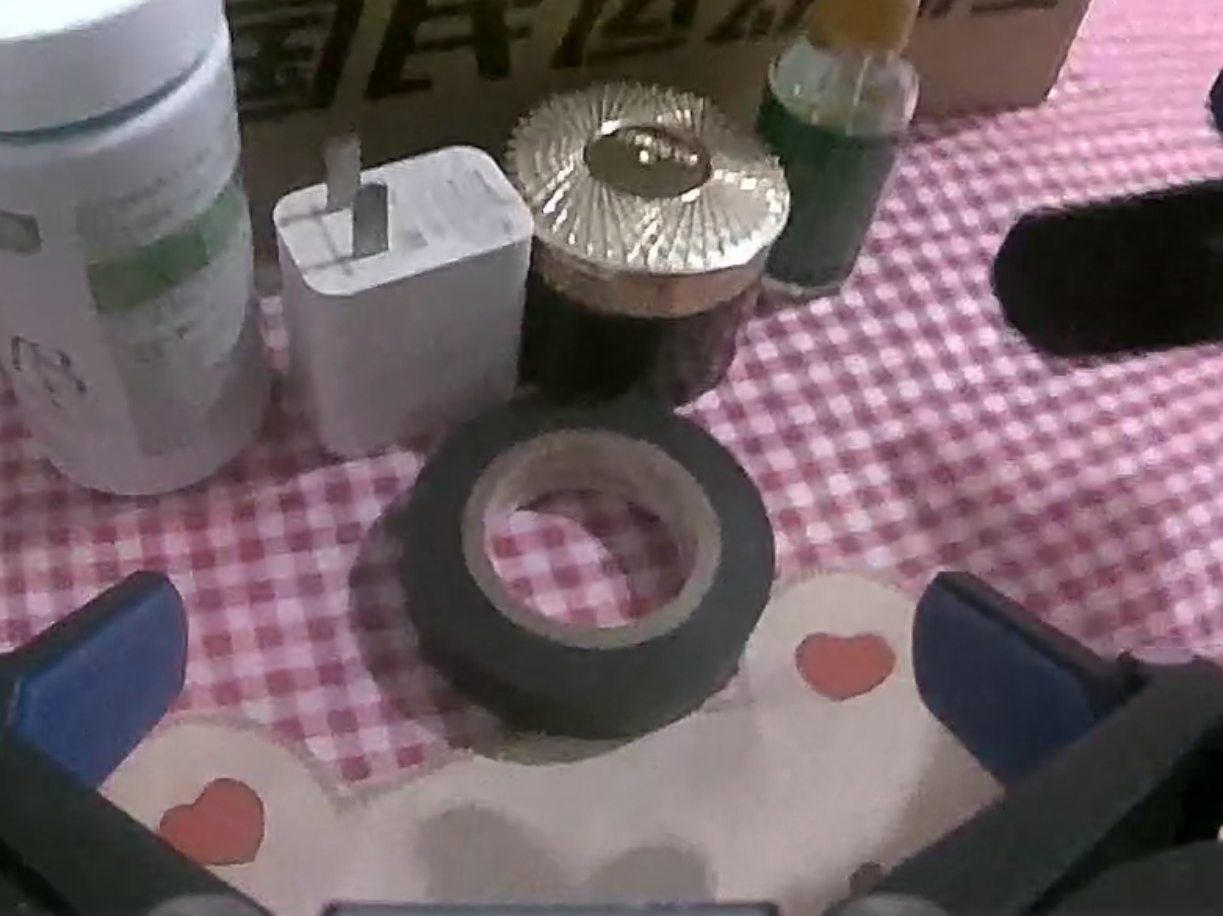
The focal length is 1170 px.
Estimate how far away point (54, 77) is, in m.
0.15
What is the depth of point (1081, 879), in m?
0.07
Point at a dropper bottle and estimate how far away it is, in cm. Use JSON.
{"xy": [840, 94], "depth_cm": 23.7}
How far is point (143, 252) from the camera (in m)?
0.18
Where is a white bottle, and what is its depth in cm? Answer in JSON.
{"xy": [57, 10], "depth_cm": 15.0}
